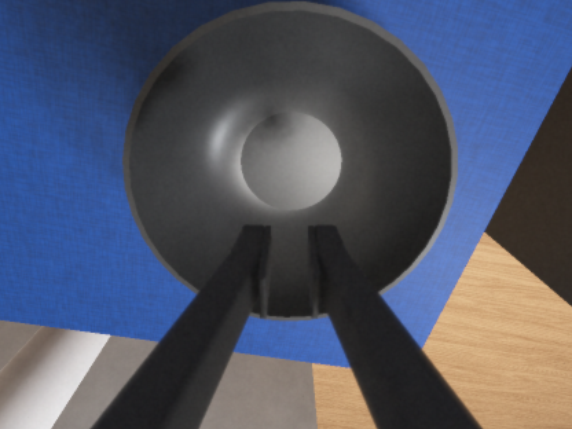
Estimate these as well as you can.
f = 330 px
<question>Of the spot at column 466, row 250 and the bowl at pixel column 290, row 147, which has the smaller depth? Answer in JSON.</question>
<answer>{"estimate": "bowl at pixel column 290, row 147"}</answer>
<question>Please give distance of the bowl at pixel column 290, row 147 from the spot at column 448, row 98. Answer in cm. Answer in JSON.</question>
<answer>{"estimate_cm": 10.2}</answer>
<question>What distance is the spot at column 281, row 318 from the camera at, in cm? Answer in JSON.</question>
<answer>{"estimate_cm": 19.5}</answer>
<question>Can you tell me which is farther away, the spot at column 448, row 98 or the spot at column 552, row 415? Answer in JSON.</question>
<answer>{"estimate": "spot at column 552, row 415"}</answer>
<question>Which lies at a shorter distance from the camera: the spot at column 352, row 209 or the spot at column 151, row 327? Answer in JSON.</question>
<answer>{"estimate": "spot at column 352, row 209"}</answer>
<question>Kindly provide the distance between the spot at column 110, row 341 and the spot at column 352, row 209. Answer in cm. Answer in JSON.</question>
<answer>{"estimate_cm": 64.2}</answer>
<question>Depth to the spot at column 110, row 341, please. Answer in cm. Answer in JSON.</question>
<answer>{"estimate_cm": 65.7}</answer>
